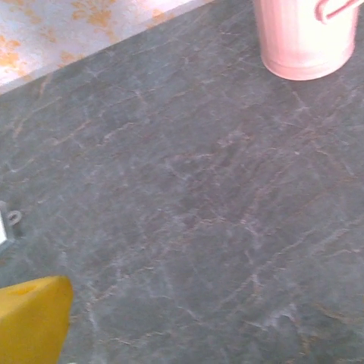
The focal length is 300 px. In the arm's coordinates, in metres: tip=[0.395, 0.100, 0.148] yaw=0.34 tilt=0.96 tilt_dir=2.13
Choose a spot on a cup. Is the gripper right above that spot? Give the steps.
Cup: pixel (306, 39)
Going straight down, the gripper lands at: (276, 312)
Gap right in the picture ≈ 0.048 m
Gap up in the picture ≈ 0.208 m
Picture right, in the arm's axes = (cos(yaw), sin(yaw)) = (cos(0.34), sin(0.34)) = (0.943, 0.333)
Picture up, in the arm's axes = (-sin(yaw), cos(yaw)) = (-0.333, 0.943)
Move = gap right × picture right + gap up × picture up = 0.048 × (0.943, 0.333) + 0.208 × (-0.333, 0.943) = (-0.024, 0.212) m
Target = tip + move = (0.395, 0.100) + (-0.024, 0.212) = (0.371, 0.312) m
Length of the move = √((-0.024)² + 0.212²) = 0.213 m
Lined up (within 0.02 m)? 0.213 ≥ 0.02, so no
